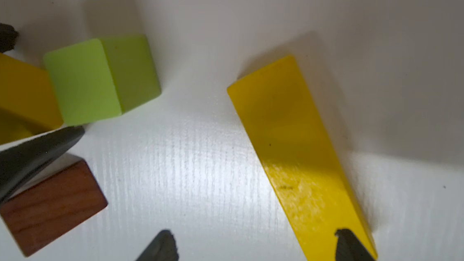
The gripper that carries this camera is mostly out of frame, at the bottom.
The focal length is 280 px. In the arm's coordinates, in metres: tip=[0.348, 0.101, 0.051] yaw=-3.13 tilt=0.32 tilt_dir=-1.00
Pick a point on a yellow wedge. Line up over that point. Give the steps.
Yellow wedge: at (298, 155)
Where the gripper would land: (267, 180)
Gap right in the picture ≈ 0.014 m
Gap up in the picture ≈ 0.022 m
Picture right, in the arm's axes = (cos(yaw), sin(yaw)) = (cos(-3.13), sin(-3.13)) = (-1.000, -0.012)
Picture up, in the arm's axes = (-sin(yaw), cos(yaw)) = (0.012, -1.000)
Move = gap right × picture right + gap up × picture up = 0.014 × (-1.000, -0.012) + 0.022 × (0.012, -1.000) = (-0.014, -0.022) m
Target = tip + move = (0.348, 0.101) + (-0.014, -0.022) = (0.334, 0.079) m
Distance to move = √((-0.014)² + (-0.022)²) = 0.026 m
Lined up to begin with (within 0.02 m)? 0.026 ≥ 0.02, so no
